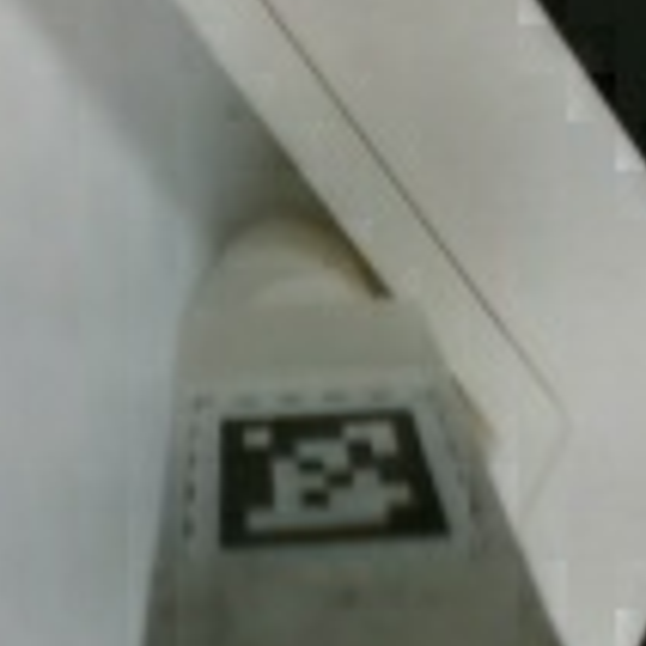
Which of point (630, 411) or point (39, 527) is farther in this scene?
point (39, 527)

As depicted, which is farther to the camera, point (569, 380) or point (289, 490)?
point (569, 380)

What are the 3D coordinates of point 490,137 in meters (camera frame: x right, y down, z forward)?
(0.021, -0.013, 0.125)

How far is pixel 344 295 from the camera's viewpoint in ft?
0.43

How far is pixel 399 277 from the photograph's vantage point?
0.13 m

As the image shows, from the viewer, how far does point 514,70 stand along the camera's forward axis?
4.87 inches

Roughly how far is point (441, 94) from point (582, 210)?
0.81 inches

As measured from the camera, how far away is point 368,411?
91mm

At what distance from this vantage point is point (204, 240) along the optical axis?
149 millimetres

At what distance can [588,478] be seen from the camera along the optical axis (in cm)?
13.2

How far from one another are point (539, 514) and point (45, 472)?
3.00 inches

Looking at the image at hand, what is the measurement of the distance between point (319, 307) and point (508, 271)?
0.98 inches

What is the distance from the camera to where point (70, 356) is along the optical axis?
150mm

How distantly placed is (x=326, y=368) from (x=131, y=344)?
0.199 feet

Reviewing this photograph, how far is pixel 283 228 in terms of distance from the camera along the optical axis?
0.478ft

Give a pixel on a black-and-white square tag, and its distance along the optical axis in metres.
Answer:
(332, 478), 0.081 metres

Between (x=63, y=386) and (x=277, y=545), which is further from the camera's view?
(x=63, y=386)

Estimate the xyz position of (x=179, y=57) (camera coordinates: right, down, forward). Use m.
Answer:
(-0.022, -0.022, 0.145)
